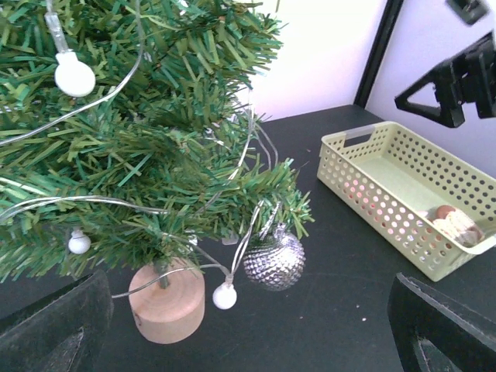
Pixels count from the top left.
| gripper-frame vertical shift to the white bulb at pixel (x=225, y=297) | down 8 cm |
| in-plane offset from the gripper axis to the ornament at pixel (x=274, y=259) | right 2 cm / down 7 cm |
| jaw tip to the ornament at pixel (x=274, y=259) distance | 12 cm |
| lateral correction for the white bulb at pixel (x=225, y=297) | left |
